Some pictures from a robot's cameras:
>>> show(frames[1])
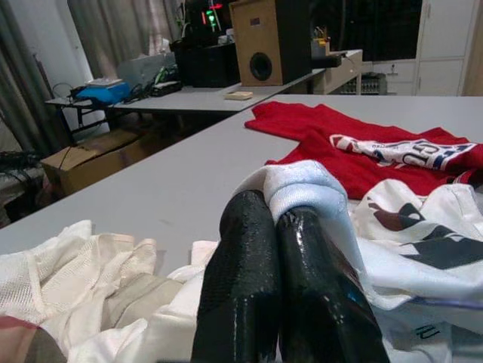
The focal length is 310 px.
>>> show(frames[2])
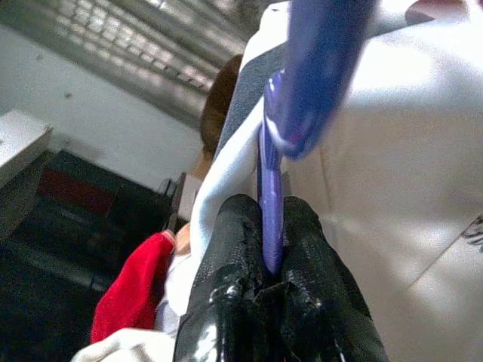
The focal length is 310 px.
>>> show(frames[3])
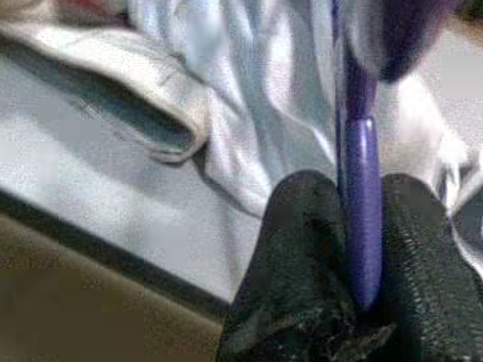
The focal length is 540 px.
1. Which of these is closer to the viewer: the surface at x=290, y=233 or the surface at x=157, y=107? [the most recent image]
The surface at x=290, y=233 is in front.
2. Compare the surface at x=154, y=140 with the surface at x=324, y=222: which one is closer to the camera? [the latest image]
The surface at x=324, y=222 is nearer the lens.
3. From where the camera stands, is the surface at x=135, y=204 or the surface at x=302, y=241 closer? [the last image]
Looks like the surface at x=302, y=241.
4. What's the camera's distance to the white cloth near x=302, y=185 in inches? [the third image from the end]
Somewhere near 3.3 inches.
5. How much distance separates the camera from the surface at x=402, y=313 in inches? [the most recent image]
Looks like 2.4 inches.
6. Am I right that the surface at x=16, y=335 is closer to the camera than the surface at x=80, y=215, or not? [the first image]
Yes.
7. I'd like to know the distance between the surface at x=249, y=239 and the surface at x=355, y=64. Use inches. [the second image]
About 1.7 inches apart.
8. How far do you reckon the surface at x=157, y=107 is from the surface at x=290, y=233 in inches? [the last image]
~7.3 inches
